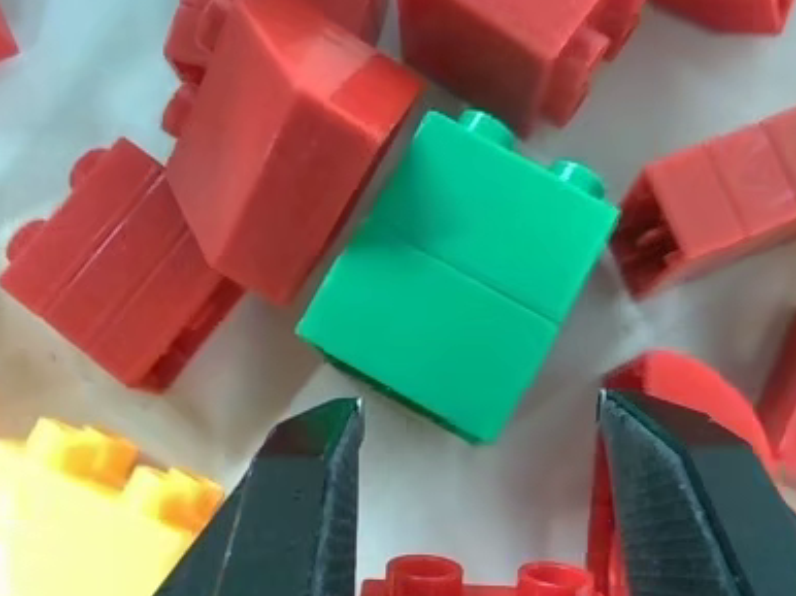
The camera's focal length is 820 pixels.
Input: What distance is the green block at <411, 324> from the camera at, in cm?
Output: 10.8 cm
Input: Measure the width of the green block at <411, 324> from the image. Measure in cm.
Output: 1.8 cm
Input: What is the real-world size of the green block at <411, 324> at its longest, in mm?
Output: 30 mm
